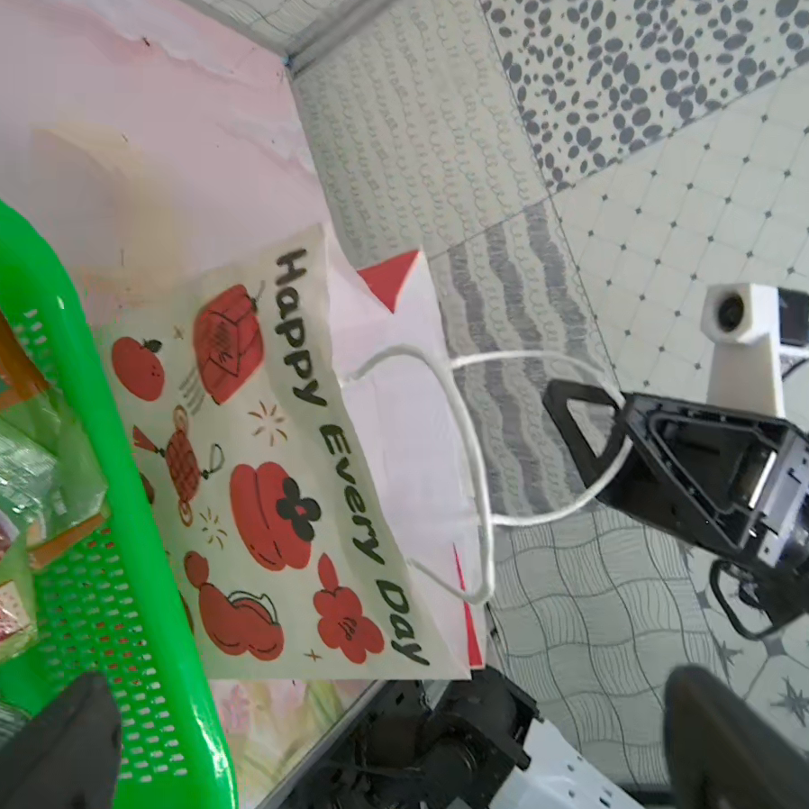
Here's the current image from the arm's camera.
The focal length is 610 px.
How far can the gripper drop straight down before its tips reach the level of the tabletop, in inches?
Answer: 12.8
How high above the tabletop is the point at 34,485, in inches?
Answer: 2.9
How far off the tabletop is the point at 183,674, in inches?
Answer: 3.8
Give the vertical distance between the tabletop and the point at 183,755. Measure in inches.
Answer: 3.4
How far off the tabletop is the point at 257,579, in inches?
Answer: 5.5
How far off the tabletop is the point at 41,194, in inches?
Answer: 0.0
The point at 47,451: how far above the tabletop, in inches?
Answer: 3.2
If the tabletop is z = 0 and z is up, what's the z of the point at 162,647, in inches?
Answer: 3.6
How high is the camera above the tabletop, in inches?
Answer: 15.2
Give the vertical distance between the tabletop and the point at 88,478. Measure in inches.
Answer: 3.5
